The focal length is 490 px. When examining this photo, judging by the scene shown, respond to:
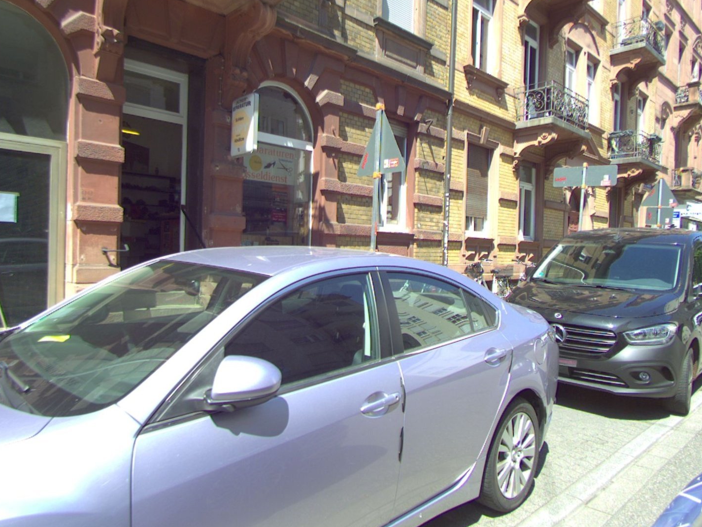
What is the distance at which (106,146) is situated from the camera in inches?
421

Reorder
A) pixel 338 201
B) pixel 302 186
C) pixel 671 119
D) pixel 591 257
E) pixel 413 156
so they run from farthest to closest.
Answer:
pixel 671 119 → pixel 413 156 → pixel 338 201 → pixel 302 186 → pixel 591 257

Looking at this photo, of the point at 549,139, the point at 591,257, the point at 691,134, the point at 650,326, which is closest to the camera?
the point at 650,326

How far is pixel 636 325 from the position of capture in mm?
4408

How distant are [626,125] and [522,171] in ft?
22.4

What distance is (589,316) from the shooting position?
4.56 metres

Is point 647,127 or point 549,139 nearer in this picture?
point 549,139

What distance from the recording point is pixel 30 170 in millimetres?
5191

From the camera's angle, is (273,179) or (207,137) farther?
(273,179)

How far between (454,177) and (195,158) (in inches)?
247

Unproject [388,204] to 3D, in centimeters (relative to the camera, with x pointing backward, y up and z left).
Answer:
(-1010, 116, -74)

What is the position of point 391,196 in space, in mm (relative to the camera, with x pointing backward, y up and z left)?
(-9919, 1287, -796)

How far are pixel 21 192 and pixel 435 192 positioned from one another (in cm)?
754

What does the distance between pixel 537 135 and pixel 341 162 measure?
814cm

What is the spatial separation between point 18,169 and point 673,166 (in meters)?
25.0

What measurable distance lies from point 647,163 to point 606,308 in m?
15.4

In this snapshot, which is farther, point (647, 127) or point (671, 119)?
point (671, 119)

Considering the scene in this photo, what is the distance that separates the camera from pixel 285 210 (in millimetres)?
8049

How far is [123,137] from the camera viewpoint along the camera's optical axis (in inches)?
432

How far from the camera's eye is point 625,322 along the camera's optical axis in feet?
14.5

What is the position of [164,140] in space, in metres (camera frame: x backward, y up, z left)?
(-6.78, 1.71, 2.70)

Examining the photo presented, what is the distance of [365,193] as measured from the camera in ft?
28.9

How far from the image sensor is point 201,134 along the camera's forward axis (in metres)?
6.35
